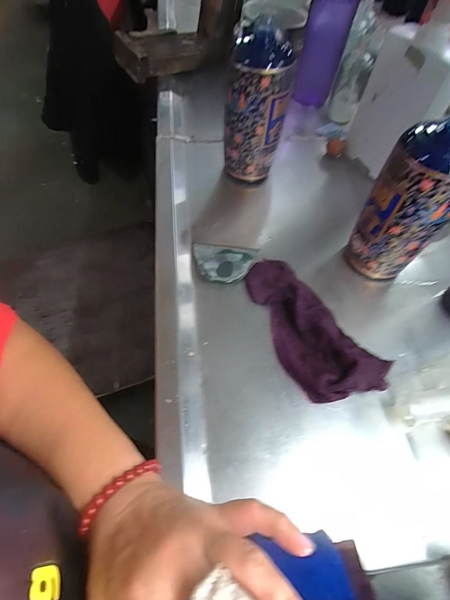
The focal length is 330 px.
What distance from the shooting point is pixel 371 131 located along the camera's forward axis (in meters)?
0.504

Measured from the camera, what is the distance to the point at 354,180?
0.575 metres

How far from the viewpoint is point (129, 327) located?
101.9cm

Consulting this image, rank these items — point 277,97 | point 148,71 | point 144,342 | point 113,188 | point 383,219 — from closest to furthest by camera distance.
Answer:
point 383,219 < point 277,97 < point 148,71 < point 144,342 < point 113,188

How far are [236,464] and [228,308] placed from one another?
0.163 meters

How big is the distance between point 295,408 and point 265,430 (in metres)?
0.037

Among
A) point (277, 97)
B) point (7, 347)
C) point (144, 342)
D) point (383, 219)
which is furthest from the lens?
point (144, 342)

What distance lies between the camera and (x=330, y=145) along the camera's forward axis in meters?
0.555

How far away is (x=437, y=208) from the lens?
0.320m

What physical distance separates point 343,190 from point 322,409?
1.360 feet

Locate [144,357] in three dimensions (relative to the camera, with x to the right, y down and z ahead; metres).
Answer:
(-0.235, 0.166, 0.968)

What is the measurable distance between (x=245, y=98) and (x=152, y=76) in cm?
35.8

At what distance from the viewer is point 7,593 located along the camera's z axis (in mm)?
160

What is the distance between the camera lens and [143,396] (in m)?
0.905

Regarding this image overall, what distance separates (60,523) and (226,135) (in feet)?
1.521

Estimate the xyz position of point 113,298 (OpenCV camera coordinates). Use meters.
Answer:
(-0.360, -0.006, 1.070)

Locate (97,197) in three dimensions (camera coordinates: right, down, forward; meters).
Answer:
(-0.517, -0.417, 1.351)

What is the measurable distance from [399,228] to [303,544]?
0.301 meters

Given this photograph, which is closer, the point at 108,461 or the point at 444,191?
the point at 108,461

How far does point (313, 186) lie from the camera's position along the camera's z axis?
59.1cm

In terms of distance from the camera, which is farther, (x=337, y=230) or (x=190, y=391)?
(x=337, y=230)

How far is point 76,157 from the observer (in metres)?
1.131
